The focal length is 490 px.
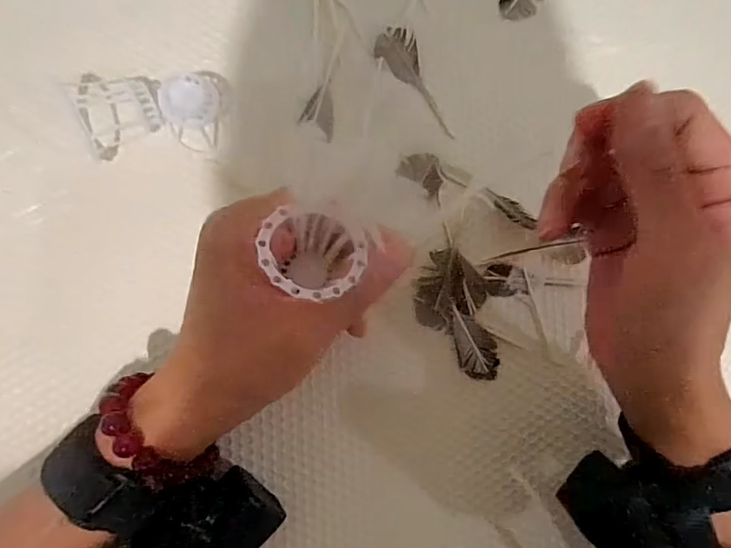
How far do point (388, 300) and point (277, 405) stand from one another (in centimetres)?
8.0

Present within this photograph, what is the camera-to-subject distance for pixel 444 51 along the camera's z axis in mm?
283

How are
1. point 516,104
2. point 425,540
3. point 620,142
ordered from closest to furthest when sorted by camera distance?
point 620,142 < point 425,540 < point 516,104

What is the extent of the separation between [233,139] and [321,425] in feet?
0.513

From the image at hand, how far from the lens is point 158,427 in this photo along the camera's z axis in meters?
0.196

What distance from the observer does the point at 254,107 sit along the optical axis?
27.2 cm

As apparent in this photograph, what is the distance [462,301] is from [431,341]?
0.091ft

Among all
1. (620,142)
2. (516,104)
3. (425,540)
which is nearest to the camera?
(620,142)

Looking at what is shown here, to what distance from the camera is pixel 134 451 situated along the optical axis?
19.2cm

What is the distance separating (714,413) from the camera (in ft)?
0.598

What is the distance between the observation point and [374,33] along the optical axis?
27.9cm

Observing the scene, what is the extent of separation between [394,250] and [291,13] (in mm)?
141

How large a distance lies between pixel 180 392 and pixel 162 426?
0.049 feet

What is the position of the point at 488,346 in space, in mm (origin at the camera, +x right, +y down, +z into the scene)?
(68, 40, 263)

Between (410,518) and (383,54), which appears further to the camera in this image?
(383,54)

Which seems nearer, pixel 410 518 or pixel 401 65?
pixel 410 518

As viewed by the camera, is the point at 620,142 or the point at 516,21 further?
the point at 516,21

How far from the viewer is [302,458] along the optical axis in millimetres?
254

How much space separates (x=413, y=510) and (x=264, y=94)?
235 millimetres

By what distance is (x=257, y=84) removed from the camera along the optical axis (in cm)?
27.4

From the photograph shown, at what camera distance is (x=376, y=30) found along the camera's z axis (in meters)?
0.279

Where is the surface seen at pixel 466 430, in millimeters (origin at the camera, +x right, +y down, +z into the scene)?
(55, 85, 257)

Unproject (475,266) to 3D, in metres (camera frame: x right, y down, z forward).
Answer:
(0.061, -0.004, 0.266)
